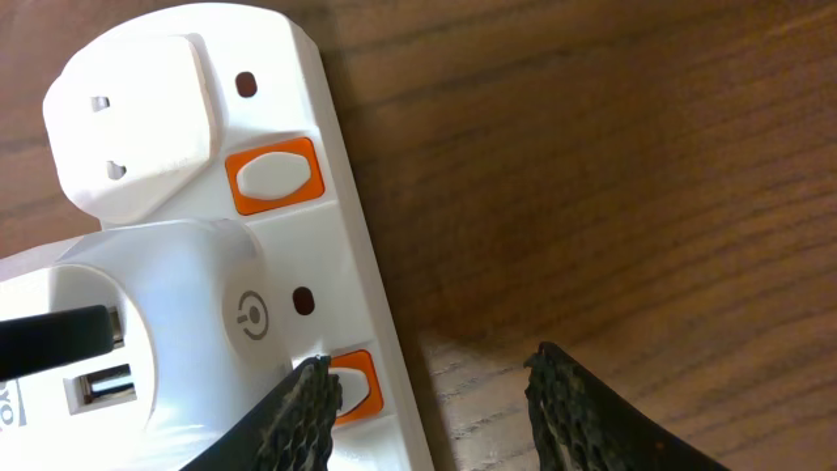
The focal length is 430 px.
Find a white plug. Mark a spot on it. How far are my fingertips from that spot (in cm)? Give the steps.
Where the fingertips would meet: pixel (413, 389), depth ~ 9.5 cm
White plug: pixel (131, 124), depth ~ 10.5 cm
Forward = object depth - fingertip depth = 10.5 - 9.5 = 1.0 cm
Right of the fingertips ~ -7.1 cm
Down from the fingertips ~ -6.2 cm
Straight-line distance = sqrt(forward**2 + right**2 + down**2) = sqrt(1.0**2 + (-7.1)**2 + (-6.2)**2) = 9.5 cm
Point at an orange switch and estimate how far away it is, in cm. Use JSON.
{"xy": [356, 385], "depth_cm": 10.2}
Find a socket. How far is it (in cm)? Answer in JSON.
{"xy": [196, 262], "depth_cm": 7.5}
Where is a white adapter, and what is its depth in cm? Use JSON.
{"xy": [120, 310], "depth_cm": 7.1}
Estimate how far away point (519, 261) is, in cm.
11.5
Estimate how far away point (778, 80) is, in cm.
10.2
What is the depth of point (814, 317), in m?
0.101
